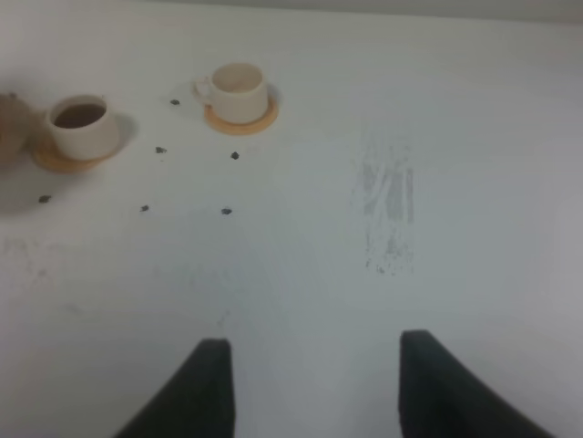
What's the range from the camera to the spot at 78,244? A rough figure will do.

44 cm

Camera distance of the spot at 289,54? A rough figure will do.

63 cm

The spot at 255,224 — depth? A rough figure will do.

45 cm

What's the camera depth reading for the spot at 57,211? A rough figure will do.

46 cm

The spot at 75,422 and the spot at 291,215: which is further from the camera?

The spot at 291,215

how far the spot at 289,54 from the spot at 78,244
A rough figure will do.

33 cm

